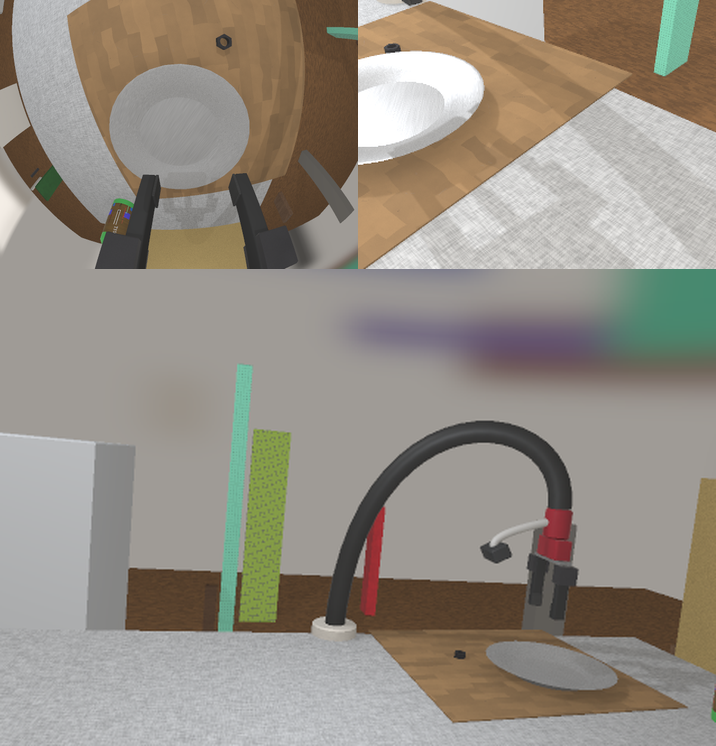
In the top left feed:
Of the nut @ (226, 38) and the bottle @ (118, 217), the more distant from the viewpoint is the bottle.
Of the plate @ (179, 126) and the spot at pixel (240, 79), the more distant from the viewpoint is the plate @ (179, 126).
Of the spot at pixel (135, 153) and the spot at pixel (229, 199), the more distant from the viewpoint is the spot at pixel (229, 199).
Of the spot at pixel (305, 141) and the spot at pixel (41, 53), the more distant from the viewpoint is the spot at pixel (305, 141).
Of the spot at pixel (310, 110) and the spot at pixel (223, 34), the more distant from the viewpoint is the spot at pixel (310, 110).
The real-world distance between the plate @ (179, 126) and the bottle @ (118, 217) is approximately 26.7 centimeters.
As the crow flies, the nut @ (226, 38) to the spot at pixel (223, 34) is 0.8 centimeters.
